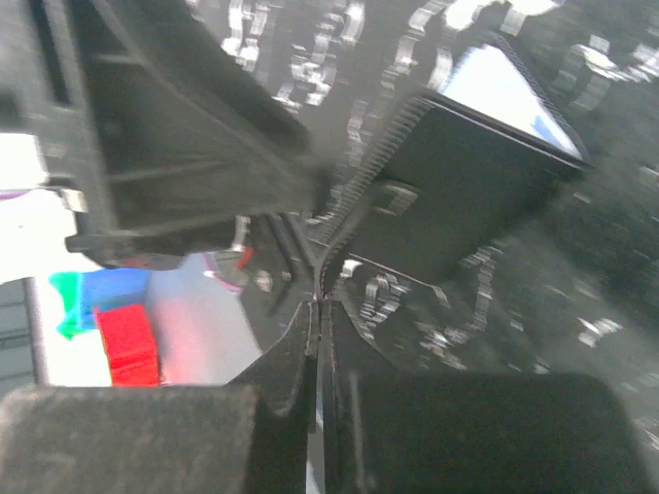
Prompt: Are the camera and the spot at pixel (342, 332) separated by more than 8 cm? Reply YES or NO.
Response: YES.

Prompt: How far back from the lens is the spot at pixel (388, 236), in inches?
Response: 7.9 in from the camera.

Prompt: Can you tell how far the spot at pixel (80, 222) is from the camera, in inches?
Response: 13.3 in or so.

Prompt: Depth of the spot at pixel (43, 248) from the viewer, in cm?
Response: About 33.2 cm.

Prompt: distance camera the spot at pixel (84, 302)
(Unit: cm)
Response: It's about 75.8 cm away.

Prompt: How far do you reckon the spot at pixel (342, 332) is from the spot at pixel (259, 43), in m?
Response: 0.350 m or so.

